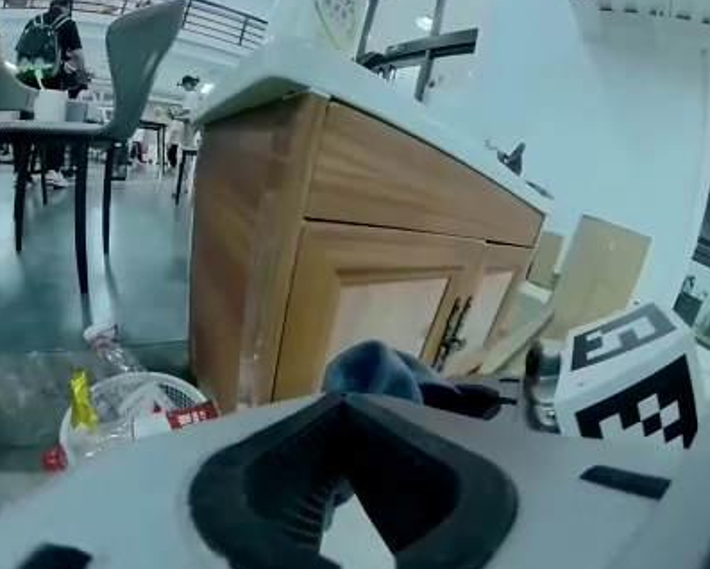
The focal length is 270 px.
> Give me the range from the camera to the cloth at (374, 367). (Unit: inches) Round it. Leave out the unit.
6
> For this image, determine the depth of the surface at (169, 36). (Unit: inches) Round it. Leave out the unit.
18
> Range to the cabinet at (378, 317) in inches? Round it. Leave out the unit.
11
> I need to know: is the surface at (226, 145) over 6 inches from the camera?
Yes
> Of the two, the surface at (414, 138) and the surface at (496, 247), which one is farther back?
surface at (496, 247)
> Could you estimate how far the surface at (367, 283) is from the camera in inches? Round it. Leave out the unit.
9
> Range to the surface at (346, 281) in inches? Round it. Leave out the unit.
8
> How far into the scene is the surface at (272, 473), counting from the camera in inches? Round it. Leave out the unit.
3
